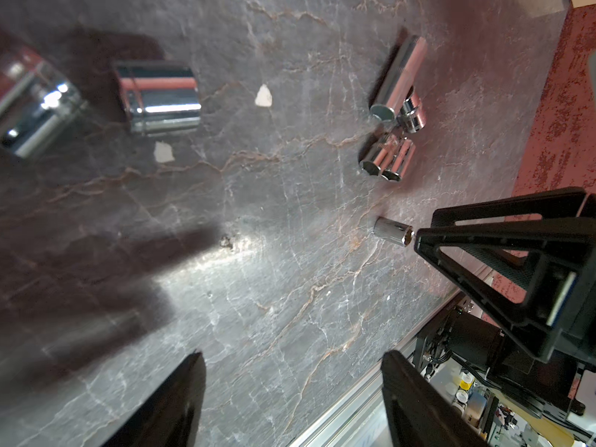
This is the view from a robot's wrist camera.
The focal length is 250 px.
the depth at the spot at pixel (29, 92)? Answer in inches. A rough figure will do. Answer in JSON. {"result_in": 2}
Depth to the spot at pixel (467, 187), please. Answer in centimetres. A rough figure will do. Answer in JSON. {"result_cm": 33}
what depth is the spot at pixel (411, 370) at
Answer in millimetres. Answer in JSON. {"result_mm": 83}
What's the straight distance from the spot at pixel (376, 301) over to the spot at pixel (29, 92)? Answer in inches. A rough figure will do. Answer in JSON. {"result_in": 10}
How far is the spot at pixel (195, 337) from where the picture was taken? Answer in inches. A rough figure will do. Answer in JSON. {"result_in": 5}
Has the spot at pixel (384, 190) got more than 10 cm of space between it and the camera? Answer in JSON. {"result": true}
